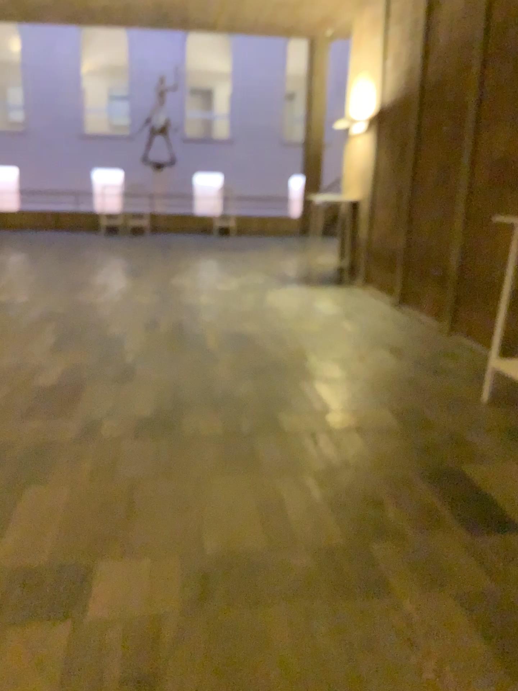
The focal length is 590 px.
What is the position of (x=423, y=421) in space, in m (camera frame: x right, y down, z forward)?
(0.99, 0.50, 3.51)

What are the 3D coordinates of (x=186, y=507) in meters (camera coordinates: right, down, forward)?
(-0.30, 0.72, 2.49)

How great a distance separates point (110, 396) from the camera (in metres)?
3.74

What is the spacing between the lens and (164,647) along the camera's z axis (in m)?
1.75

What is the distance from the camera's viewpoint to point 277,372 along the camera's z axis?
4.34 m

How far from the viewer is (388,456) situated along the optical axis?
3041mm

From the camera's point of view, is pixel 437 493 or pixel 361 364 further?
pixel 361 364

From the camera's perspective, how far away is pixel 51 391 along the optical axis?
12.5ft

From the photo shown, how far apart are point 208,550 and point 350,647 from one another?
0.65 meters

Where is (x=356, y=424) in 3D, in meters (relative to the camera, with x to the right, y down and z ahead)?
(0.58, 0.50, 3.44)

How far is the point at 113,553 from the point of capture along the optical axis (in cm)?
217

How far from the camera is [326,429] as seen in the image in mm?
3350

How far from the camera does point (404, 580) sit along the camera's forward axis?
6.84 feet

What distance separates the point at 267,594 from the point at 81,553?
28.0 inches

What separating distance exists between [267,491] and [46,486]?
99cm

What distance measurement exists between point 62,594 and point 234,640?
61 cm

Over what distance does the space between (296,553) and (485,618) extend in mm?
676

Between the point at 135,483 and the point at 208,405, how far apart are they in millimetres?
1044

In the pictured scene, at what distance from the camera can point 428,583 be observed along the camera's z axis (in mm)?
2072
